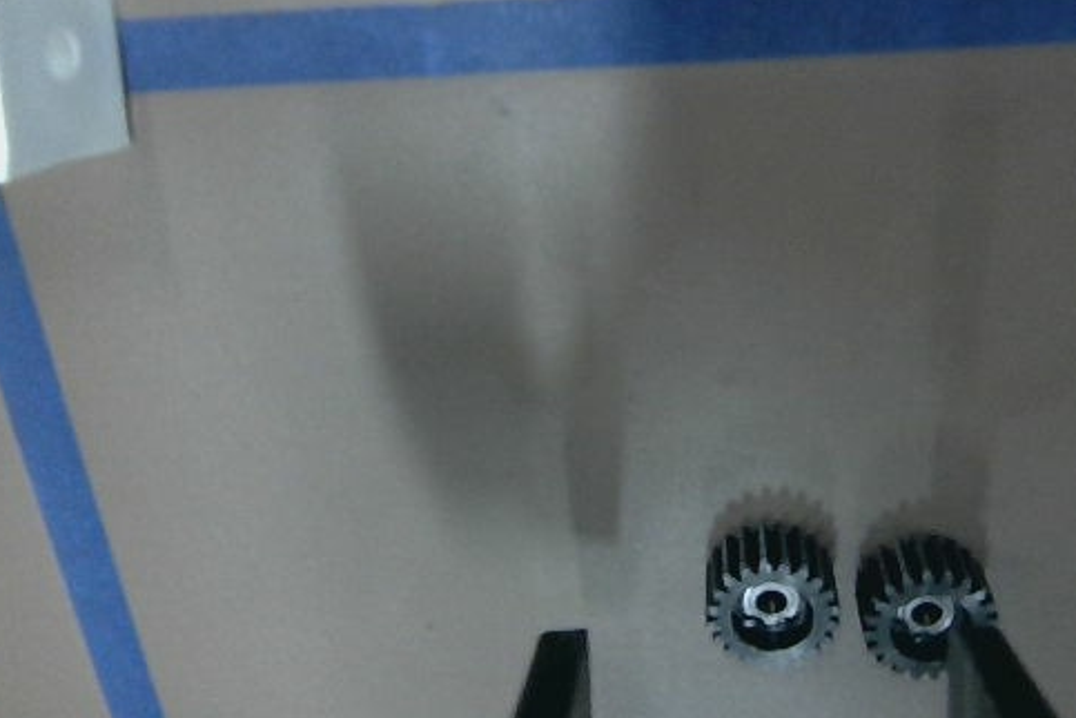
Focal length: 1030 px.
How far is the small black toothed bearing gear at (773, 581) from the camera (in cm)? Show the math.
True size ≈ 2.3 cm
Edges: (773, 522), (773, 665)
Size in the image = 665 − 522 = 143 px
Distance from the camera = focal length × true size / size in the image = 1030 × 2.3 / 143 = 16.6 cm
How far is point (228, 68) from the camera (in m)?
0.14
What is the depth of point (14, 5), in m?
0.12
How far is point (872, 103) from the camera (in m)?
0.15
